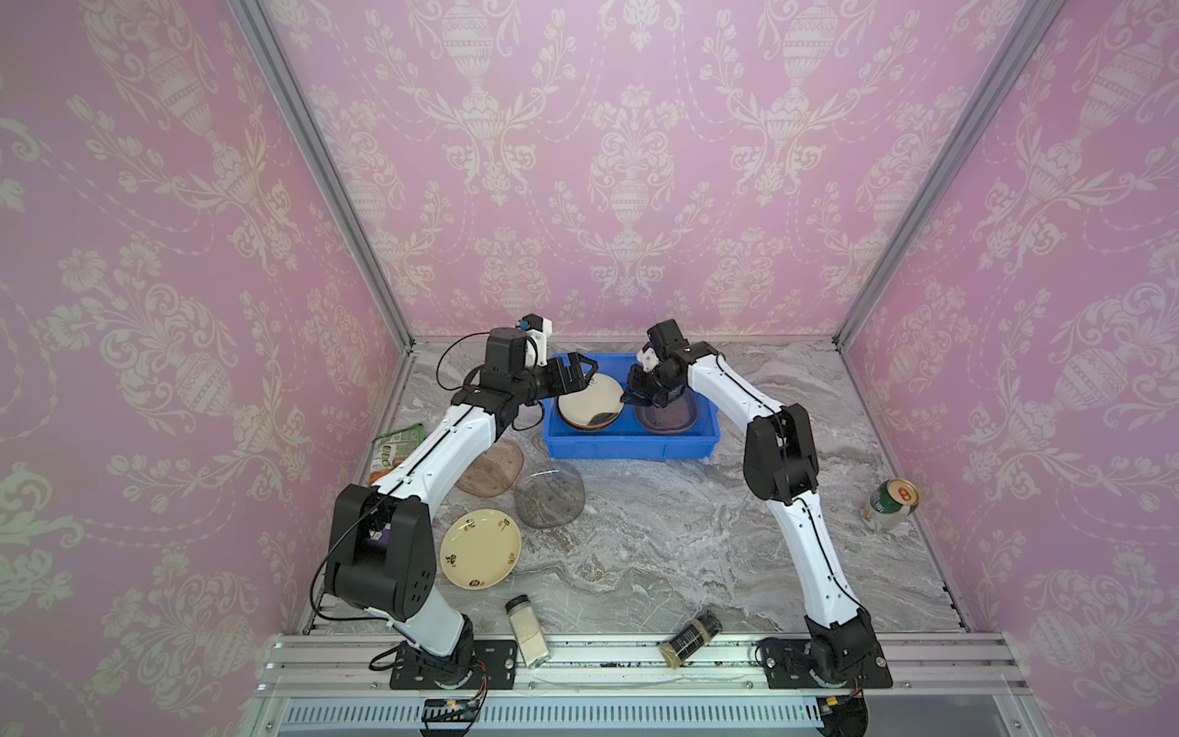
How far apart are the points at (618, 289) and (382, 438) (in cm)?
65.6
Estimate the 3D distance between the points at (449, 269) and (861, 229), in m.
0.957
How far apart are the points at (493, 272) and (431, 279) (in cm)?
15.8
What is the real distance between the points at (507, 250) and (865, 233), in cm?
81.5
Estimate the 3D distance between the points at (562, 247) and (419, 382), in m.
0.492
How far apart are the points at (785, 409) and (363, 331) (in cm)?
93.7
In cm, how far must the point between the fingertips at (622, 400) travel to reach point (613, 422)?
5.8
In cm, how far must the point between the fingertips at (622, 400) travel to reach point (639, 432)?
8.4
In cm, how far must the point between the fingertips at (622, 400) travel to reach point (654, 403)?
12.1
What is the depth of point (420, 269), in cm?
110.7
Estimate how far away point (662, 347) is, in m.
0.882
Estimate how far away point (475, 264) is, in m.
1.093
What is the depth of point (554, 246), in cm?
105.3
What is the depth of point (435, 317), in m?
1.223
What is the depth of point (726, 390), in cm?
72.8
